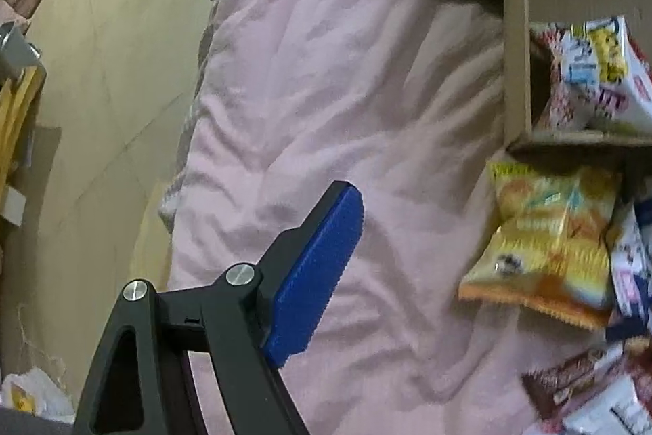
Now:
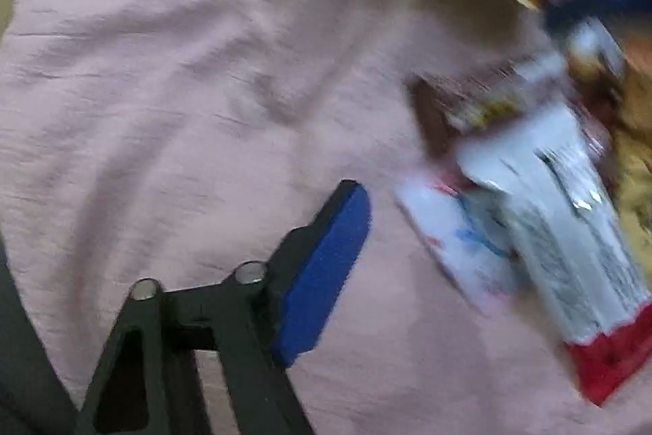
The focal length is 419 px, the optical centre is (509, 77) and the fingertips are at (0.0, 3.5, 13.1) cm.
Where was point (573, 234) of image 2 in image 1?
out of view
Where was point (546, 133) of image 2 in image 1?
[614, 396]
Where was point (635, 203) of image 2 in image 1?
out of view
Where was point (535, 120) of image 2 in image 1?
[607, 388]
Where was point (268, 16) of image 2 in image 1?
[414, 338]
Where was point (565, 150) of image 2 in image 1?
[628, 406]
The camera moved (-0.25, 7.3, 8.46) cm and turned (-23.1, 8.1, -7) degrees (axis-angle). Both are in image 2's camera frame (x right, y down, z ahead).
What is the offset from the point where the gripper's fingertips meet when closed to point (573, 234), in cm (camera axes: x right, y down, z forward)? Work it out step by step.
Same point in image 1: out of view, so can't triangulate
Estimated depth ≈ 13.2 cm
Right of the camera ≈ 2.1 cm
Down from the camera ≈ 5.3 cm
From the fingertips = (right, down, depth) - fingertips = (2.1, 5.3, 13.2) - (0.0, 3.5, 13.1) = (2.1, 1.8, 0.1) cm
Between the fingers? maybe
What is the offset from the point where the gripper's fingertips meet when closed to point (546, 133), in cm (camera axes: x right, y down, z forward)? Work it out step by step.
Same point in image 1: (614, 396)
Lens distortion: too large to triangulate
Estimated depth ≈ 14.0 cm
Right of the camera = (x - centre x) × depth / focal length = (546 - 509) × 14.0 / 419 = 1.2 cm
Down from the camera = (y - centre y) × depth / focal length = (133 - 77) × 14.0 / 419 = 1.9 cm
From the fingertips = (right, down, depth) - fingertips = (1.2, 1.9, 14.0) - (0.0, 3.5, 13.1) = (1.2, -1.6, 0.9) cm
Between the fingers? maybe
